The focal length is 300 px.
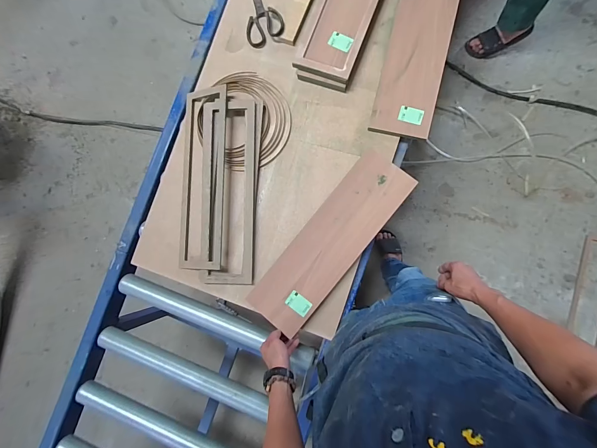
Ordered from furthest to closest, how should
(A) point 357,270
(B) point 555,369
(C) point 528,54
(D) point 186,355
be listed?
(C) point 528,54 → (D) point 186,355 → (A) point 357,270 → (B) point 555,369

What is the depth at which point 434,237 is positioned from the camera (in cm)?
138.5

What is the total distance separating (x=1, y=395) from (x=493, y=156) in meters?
2.71

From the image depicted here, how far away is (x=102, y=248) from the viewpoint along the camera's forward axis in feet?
5.14

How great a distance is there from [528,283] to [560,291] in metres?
0.15

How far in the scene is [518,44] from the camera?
1.42 metres

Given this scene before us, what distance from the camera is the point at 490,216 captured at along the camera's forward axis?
137.5 cm

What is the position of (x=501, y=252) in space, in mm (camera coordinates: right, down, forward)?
(930, 130, 1364)

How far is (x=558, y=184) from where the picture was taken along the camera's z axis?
1.35 m

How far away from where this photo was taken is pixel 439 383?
13.28 inches

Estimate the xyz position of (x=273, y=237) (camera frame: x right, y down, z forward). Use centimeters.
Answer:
(-7.0, 3.7, 81.7)

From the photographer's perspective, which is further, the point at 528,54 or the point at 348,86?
the point at 528,54

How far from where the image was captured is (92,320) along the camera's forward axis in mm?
876

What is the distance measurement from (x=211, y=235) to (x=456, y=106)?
1.32 m

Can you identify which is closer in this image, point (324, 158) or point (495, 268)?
point (324, 158)

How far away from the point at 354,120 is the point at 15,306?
76.65 inches

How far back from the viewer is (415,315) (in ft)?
1.59

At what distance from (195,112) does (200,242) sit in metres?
0.38

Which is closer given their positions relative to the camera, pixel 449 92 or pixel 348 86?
pixel 348 86

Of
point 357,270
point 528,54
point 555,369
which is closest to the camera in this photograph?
point 555,369

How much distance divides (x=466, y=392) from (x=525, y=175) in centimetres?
141.2

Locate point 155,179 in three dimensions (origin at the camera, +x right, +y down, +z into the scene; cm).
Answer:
(-42.8, -13.1, 89.0)

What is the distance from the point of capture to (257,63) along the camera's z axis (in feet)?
2.85
